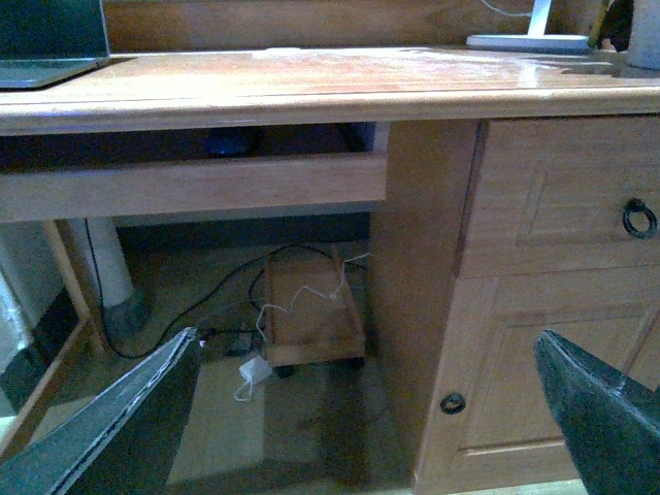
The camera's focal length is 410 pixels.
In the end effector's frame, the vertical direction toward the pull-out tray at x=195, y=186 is down.
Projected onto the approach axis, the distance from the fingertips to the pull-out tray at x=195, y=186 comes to 31 cm.
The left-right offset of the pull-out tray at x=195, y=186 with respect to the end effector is 14 cm to the left.
